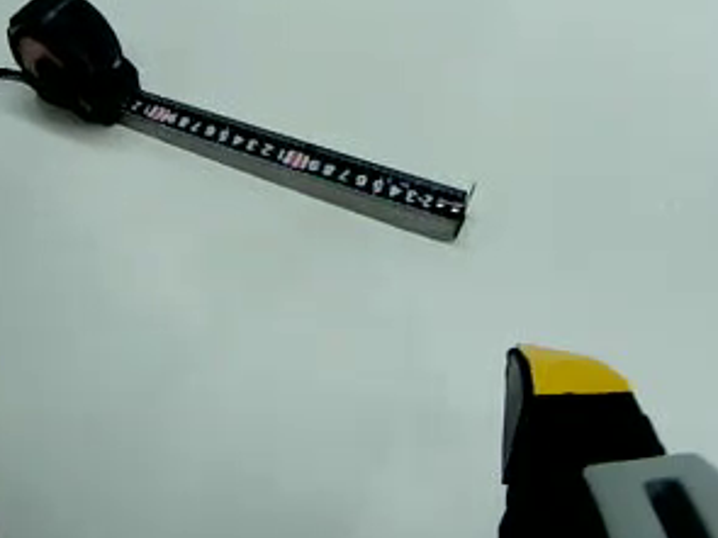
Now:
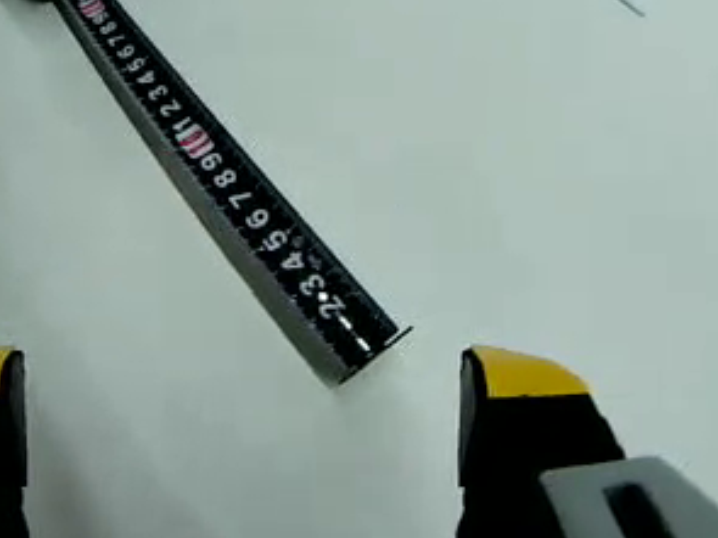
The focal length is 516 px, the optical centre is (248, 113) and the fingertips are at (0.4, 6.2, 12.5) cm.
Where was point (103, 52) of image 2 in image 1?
[195, 137]
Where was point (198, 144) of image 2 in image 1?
[299, 161]
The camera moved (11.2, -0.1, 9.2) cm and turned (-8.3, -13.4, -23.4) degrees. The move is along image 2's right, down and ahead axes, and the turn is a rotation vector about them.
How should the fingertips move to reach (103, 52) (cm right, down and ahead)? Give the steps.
In image 1: (195, 137)
Lens distortion: small
With the camera's turn undone = (195, 137) rotated by (8.3, 13.4, 23.4) degrees = (323, 65)
Shift in x = 323 - 103 = 220 px
Pixels from centre = 323 - 248 = 75 px
Depth = (focal length * move right - pixels from centre * move ahead) / shift = (516 * 11.2 - 75 * 9.2) / 220 = (5779.2 - 690) / 220 = 5089.2 / 220 = 23.1 cm
Right of the camera ≈ -6.7 cm
Down from the camera ≈ -2.8 cm
From the fingertips = (right, down, depth) - fingertips = (-6.7, -2.8, 23.1) - (0.4, 6.2, 12.5) = (-7.1, -9.0, 10.6) cm
Between the fingers? no
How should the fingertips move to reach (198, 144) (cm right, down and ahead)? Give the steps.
In image 1: (299, 161)
Lens distortion: small
With the camera's turn undone = (299, 161) rotated by (8.3, 13.4, 23.4) degrees = (413, 130)
Shift in x = 413 - 198 = 215 px
Pixels from centre = 413 - 248 = 165 px
Depth = (focal length * move right - pixels from centre * move ahead) / shift = (516 * 11.2 - 165 * 9.2) / 215 = (5779.2 - 1518) / 215 = 4261.2 / 215 = 19.8 cm
Right of the camera = (x - centre x) * depth / focal length = (198 - 248) * 19.8 / 516 = -1.9 cm
Down from the camera = (y - centre y) * depth / focal length = (144 - 113) * 19.8 / 516 = 1.2 cm
From the fingertips = (right, down, depth) - fingertips = (-1.9, 1.2, 19.8) - (0.4, 6.2, 12.5) = (-2.3, -5.0, 7.3) cm
Between the fingers? no
